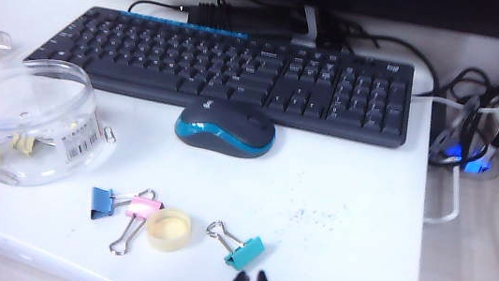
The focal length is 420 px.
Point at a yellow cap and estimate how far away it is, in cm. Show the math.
Pixel: (168, 229)
Edge pixels: (146, 229), (191, 229)
Apparent span = 191 − 146 = 45 px
Actual span ≈ 3.3 cm
Distance from the camera = focal length × actual span / apparent span = 420 × 3.3 / 45 = 30.8 cm
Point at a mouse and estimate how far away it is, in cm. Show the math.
Pixel: (224, 126)
Edge pixels: (179, 115), (274, 139)
Apparent span = √((274 − 179)² + (139 − 115)²) = 98 px
Actual span ≈ 9.4 cm
Distance from the camera = focal length × actual span / apparent span = 420 × 9.4 / 98 = 40.3 cm
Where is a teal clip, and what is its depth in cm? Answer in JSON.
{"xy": [242, 247], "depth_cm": 30.4}
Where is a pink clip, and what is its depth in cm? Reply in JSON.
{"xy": [143, 207], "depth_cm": 33.7}
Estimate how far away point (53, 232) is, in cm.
32.2
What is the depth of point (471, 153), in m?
0.507
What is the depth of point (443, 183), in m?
0.480
